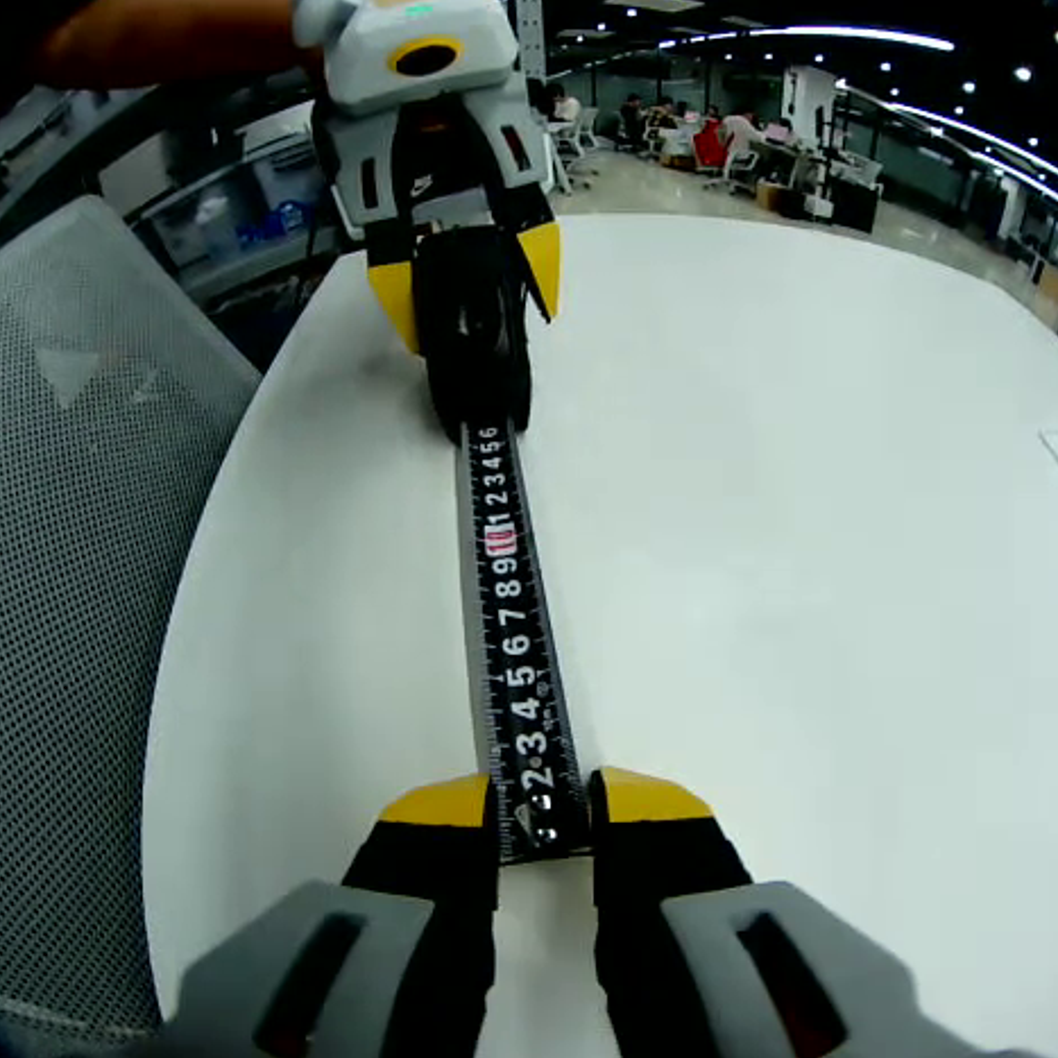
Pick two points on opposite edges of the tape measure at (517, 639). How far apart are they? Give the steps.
Actual size: about 2.5 cm
Opposite edges: (472, 647), (552, 634)
Size in pixels = sqrt((552 - 472)^2 + (647 - 634)^2) = 81 px
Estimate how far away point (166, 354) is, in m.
0.210
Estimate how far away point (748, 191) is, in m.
3.274
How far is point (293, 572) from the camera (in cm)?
17.7
